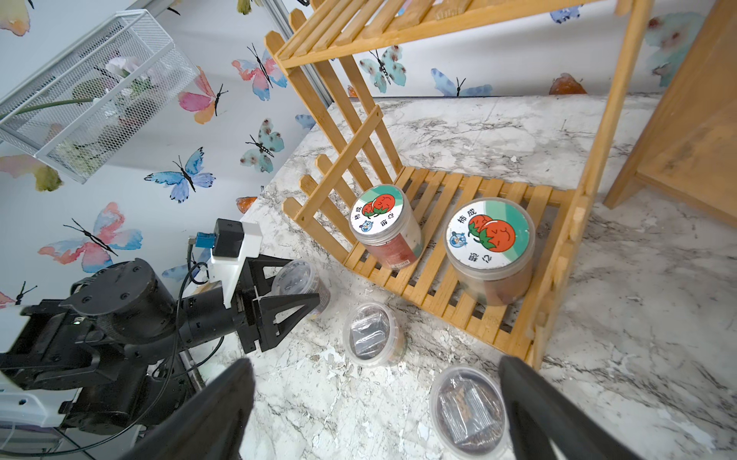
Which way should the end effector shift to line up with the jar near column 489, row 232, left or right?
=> Right.
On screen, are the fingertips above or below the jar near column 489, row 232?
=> Below.
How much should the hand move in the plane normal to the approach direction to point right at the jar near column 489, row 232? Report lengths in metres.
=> 0.117 m right, 0.030 m down.
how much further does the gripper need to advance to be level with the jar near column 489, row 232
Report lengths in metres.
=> 0.167 m.
